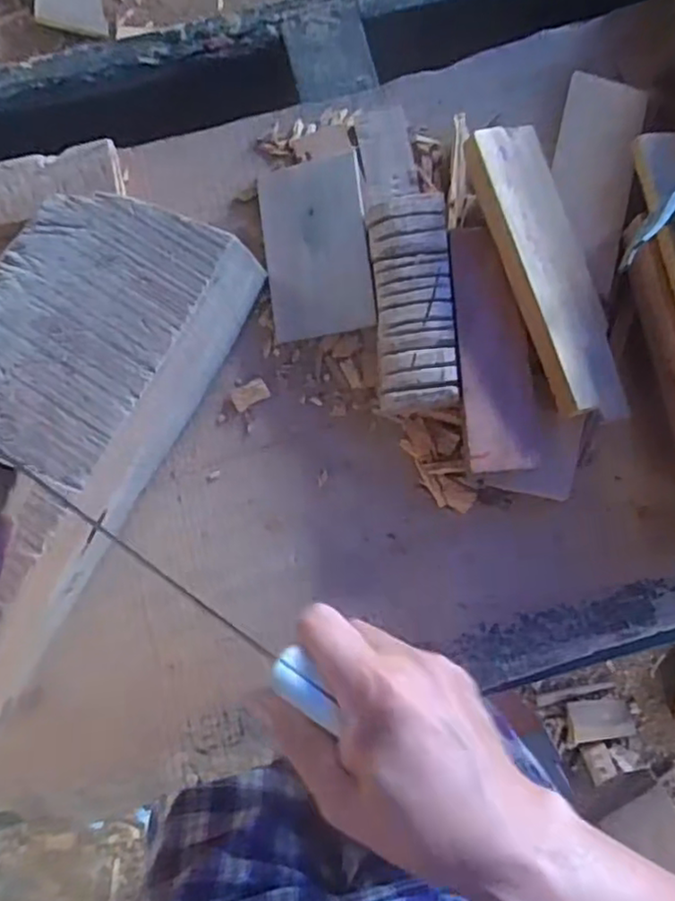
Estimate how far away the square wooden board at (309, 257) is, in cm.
42.5
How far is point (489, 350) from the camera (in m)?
0.39
